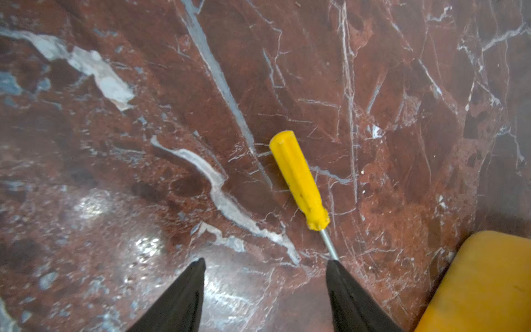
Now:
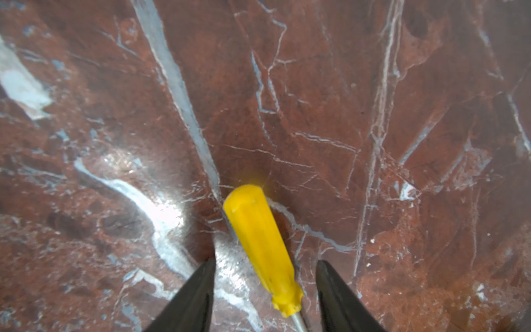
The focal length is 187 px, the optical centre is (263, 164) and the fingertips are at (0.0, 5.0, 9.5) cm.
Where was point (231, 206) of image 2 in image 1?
[278, 140]
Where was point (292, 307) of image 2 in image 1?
[324, 220]
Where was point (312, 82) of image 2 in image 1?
[303, 64]
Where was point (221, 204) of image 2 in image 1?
[257, 158]
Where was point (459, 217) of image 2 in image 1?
[413, 146]
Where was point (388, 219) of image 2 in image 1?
[369, 154]
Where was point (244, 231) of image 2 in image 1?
[288, 158]
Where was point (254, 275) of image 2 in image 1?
[287, 213]
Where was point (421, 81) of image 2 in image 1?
[367, 57]
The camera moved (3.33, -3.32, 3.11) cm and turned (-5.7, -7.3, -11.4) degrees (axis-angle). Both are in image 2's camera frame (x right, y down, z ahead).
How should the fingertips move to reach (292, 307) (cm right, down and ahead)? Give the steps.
Match in image 1: (324, 220)
Lens distortion: small
With the camera's turn undone = (324, 220) rotated by (5.7, 7.3, 11.4) degrees = (338, 216)
Disparity in y = 216 − 307 = -91 px
Pixels from centre = 216 − 164 = 52 px
Depth = (focal length × move down − pixels from centre × move ahead) ÷ disparity = (187 × (-3.32) − 52 × 3.11) ÷ (-91) = (-620.84 − 161.72) ÷ (-91) = -782.56 ÷ (-91) = 8.6 cm
Right of the camera ≈ 1.3 cm
Down from the camera ≈ 6.2 cm
Offset = (right, down, depth) − fingertips = (1.3, 6.2, 8.6) − (0.0, 5.0, 9.5) = (1.3, 1.2, -0.9) cm
Between the fingers? yes
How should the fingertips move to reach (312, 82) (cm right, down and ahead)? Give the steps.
Match in image 1: (303, 64)
Lens distortion: small
With the camera's turn undone = (303, 64) rotated by (5.7, 7.3, 11.4) degrees = (355, 47)
Disparity in x = 355 − 312 = 43 px
Pixels from centre = 355 − 263 = 92 px
Depth = (focal length × move right − pixels from centre × move ahead) ÷ disparity = (187 × 3.33 − 92 × 3.11) ÷ 43 = (622.71 − 286.12) ÷ 43 = 336.59 ÷ 43 = 7.8 cm
Right of the camera ≈ 2.0 cm
Down from the camera ≈ -3.2 cm
Offset = (right, down, depth) − fingertips = (2.0, -3.2, 7.8) − (0.0, 5.0, 9.5) = (2.0, -8.2, -1.7) cm
Between the fingers? no
